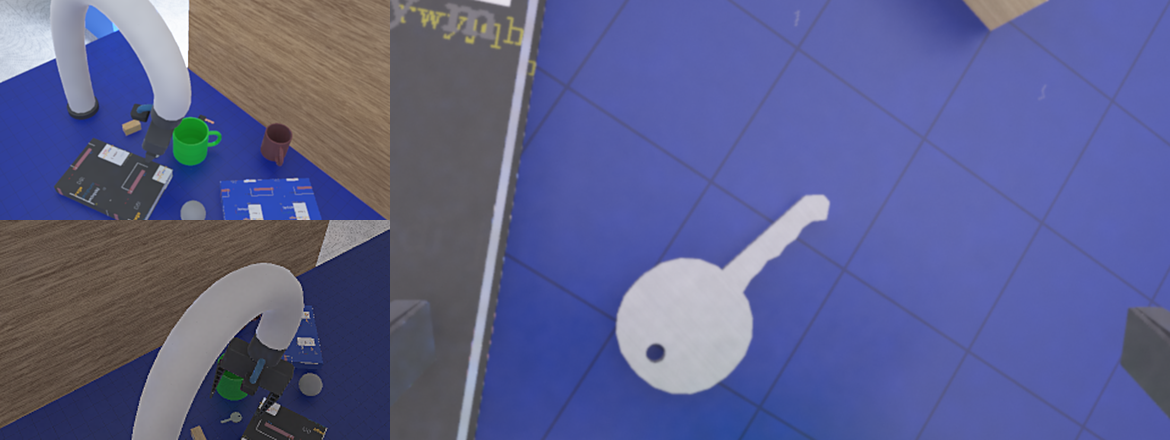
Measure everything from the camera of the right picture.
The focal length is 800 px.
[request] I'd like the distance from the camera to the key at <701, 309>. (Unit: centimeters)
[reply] The camera is 16.3 cm from the key at <701, 309>.
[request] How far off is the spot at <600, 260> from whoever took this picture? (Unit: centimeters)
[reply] 16.3 cm or so.
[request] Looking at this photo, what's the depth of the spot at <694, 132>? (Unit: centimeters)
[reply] Approximately 16.7 cm.
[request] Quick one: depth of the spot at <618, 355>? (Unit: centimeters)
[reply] Its depth is about 16.3 cm.
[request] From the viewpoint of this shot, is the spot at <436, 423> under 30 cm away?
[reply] yes
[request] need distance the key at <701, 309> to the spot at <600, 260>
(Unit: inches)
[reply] That's roughly 0.9 in.
